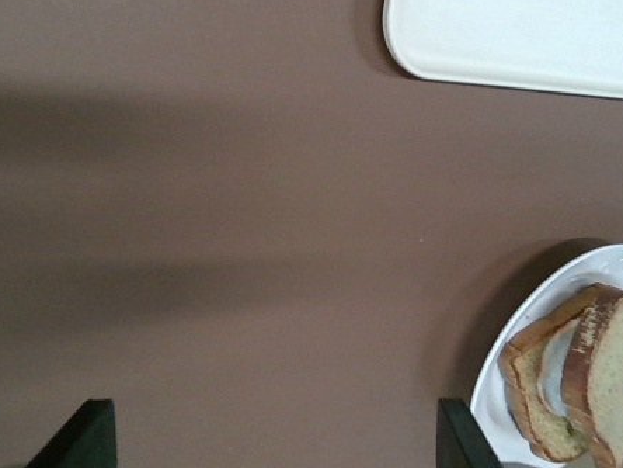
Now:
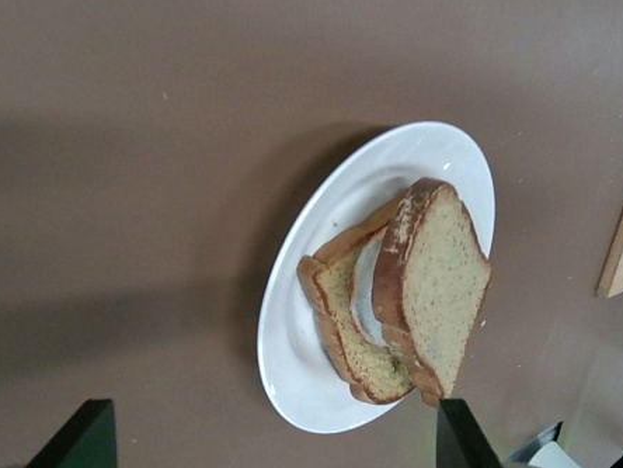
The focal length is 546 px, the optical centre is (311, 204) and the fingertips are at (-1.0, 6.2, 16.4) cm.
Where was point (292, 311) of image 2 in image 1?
[490, 384]
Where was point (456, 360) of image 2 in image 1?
out of view
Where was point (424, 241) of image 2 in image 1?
[606, 343]
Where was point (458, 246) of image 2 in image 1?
out of view
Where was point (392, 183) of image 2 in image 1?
[574, 283]
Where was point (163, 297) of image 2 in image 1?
[403, 373]
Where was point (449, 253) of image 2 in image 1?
out of view
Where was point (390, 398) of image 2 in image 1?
[565, 458]
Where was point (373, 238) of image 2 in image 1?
[559, 331]
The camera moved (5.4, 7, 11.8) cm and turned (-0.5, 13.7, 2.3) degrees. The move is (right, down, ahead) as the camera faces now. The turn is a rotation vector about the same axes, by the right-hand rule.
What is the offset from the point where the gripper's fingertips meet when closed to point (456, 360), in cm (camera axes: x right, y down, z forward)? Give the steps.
Match in image 1: out of view, so can't triangulate
Depth by eye ≈ 37.9 cm
Right of the camera = (x − centre x) × depth ÷ focal length = (456 − 311) × 37.9 ÷ 546 = 10.1 cm
Down from the camera = (y − centre y) × depth ÷ focal length = (360 − 204) × 37.9 ÷ 546 = 10.8 cm
From the fingertips = (right, down, depth) − fingertips = (10.1, 10.8, 37.9) − (-1.0, 6.2, 16.4) = (11.1, 4.6, 21.5) cm
Between the fingers? no
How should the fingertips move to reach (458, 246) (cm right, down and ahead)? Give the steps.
Match in image 1: out of view, so can't triangulate
Depth by eye ≈ 35.8 cm
Right of the camera = (x − centre x) × depth ÷ focal length = (458 − 311) × 35.8 ÷ 546 = 9.6 cm
Down from the camera = (y − centre y) × depth ÷ focal length = (246 − 204) × 35.8 ÷ 546 = 2.8 cm
From the fingertips = (right, down, depth) − fingertips = (9.6, 2.8, 35.8) − (-1.0, 6.2, 16.4) = (10.6, -3.4, 19.4) cm
Between the fingers? no
